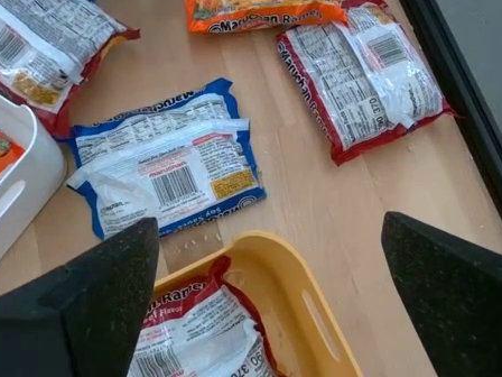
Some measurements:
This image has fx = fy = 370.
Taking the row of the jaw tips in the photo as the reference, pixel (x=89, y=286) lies below it.
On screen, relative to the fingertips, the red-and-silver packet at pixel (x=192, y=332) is lower.
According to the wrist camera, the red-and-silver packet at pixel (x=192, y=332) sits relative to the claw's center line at 12.2 centimeters down.
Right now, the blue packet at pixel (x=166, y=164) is 17.8 centimeters from the gripper tips.
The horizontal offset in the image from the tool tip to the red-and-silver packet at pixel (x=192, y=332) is 3.7 centimeters to the left.
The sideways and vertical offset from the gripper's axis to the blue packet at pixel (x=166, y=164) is 6.2 centimeters to the left and 3.4 centimeters down.
